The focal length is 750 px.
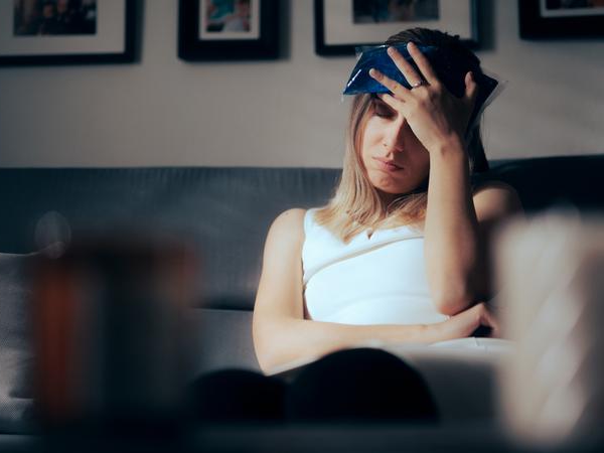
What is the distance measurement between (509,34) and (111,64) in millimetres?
1074

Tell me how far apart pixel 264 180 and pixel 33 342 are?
4.68 ft

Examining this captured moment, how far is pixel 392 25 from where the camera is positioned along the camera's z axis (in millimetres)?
1964

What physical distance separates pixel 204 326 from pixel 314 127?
643 mm

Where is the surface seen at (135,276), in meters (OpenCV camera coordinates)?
(-0.07, 0.02, 0.33)

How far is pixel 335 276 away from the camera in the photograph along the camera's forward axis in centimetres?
133

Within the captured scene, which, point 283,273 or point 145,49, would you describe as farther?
point 145,49

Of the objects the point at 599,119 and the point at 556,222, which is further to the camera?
the point at 599,119

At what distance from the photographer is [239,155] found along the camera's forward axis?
2029 millimetres

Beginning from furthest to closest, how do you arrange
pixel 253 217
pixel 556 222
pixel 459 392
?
pixel 253 217
pixel 459 392
pixel 556 222

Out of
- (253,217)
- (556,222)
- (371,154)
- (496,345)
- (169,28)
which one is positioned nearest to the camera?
(556,222)

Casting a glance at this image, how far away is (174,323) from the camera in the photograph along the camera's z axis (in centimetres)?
34

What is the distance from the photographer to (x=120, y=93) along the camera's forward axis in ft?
6.79

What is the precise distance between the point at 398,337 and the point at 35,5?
1.51 m

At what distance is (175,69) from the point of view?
2.05 m

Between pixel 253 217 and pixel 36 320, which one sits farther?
pixel 253 217

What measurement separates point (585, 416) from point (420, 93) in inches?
40.4

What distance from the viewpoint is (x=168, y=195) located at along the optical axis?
1.77 m

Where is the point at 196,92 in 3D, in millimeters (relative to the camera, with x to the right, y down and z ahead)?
(-285, -365, 2042)

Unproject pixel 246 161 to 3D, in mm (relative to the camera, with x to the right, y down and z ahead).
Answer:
(-151, -175, 2029)

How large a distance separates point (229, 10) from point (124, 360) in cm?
181

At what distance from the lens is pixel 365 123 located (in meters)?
1.41

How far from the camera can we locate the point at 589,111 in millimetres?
1912
